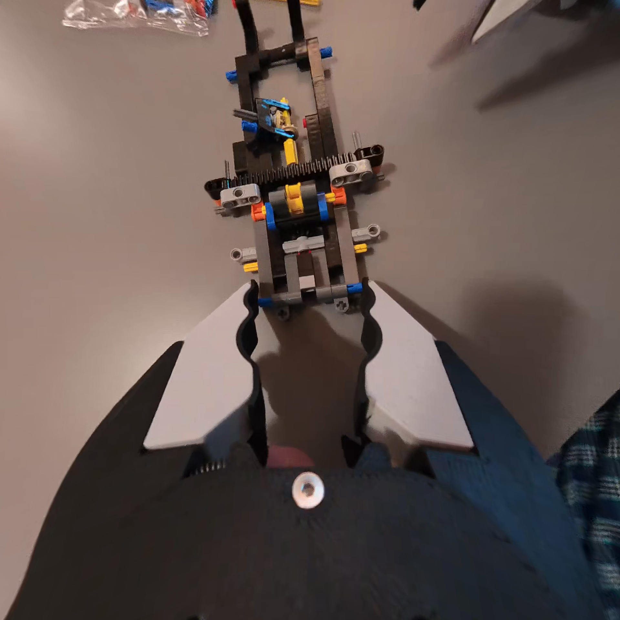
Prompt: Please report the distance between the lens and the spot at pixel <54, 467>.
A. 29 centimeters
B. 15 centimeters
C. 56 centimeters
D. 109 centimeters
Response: B.

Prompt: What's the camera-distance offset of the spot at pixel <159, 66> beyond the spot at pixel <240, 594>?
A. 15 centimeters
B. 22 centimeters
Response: A.

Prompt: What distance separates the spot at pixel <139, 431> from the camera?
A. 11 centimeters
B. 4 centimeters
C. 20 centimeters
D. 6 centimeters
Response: D.

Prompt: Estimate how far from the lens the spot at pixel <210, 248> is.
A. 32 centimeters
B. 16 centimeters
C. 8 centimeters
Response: B.

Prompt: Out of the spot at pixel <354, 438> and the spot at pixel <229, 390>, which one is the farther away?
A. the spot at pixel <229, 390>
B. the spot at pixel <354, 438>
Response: B.

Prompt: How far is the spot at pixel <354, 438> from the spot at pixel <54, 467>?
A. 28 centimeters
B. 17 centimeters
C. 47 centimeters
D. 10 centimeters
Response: B.

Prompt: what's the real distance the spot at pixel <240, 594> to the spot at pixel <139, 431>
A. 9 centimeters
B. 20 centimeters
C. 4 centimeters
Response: C.

